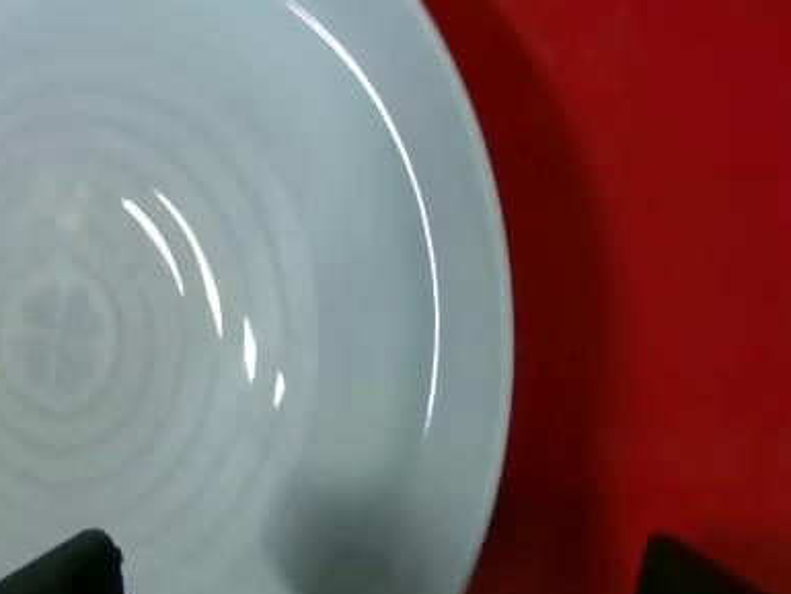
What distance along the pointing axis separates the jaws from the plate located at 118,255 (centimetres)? Roughly 5.3cm
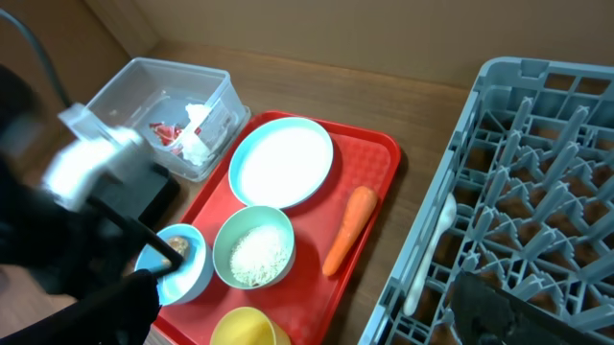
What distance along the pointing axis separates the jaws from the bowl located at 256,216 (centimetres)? Roughly 31.9cm
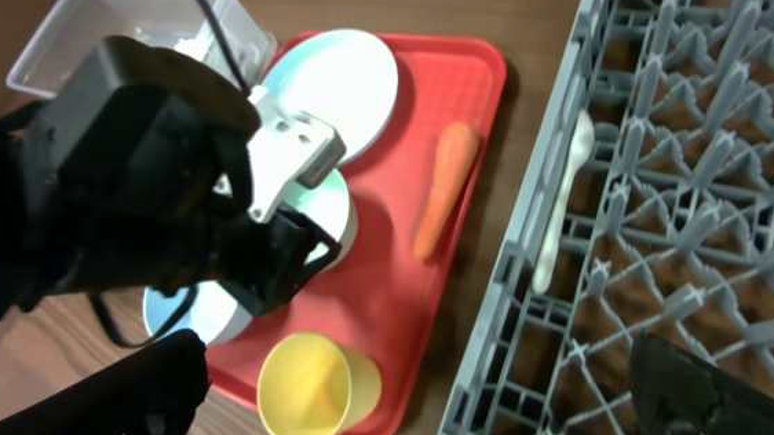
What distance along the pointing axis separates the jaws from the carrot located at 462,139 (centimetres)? Roughly 31.4cm
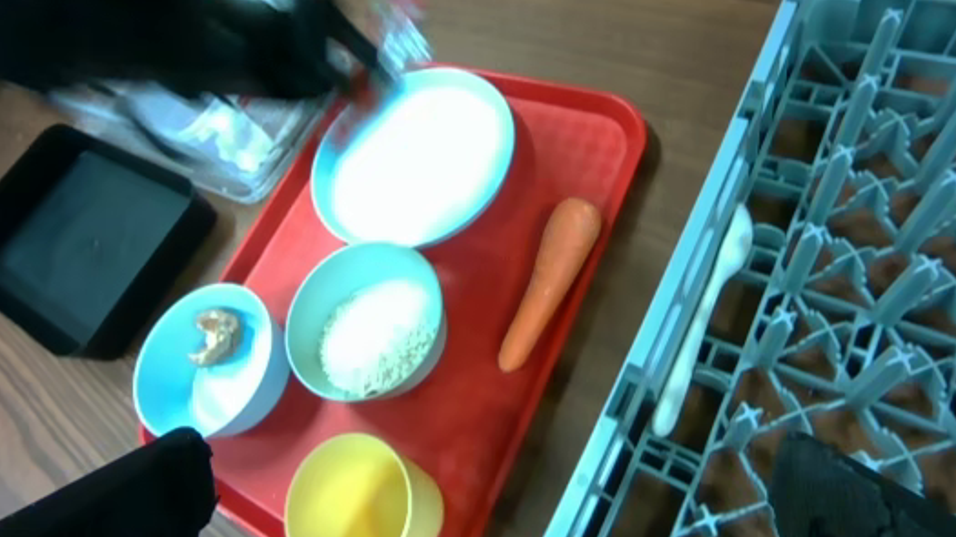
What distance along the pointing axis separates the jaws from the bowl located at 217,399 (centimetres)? Roughly 29.4cm
